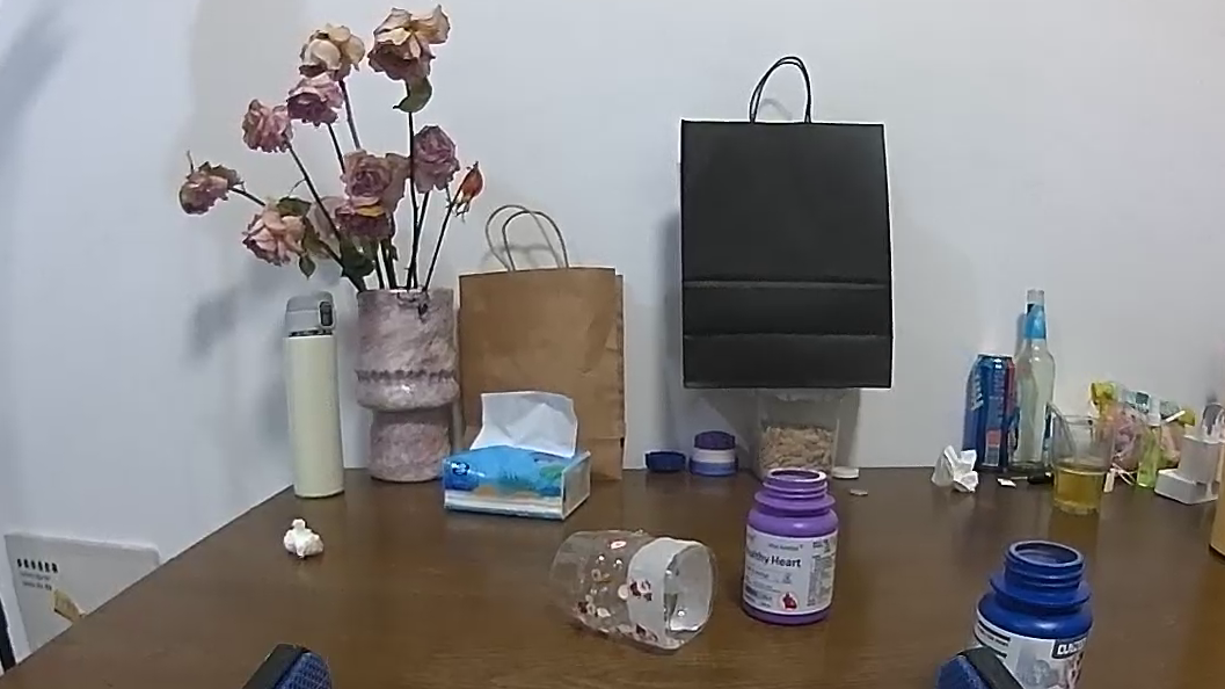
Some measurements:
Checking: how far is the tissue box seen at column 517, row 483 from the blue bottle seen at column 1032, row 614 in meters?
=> 0.518 m
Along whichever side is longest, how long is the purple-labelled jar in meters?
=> 0.106 m
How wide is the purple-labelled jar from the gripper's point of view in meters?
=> 0.061 m
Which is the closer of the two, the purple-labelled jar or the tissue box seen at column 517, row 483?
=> the purple-labelled jar
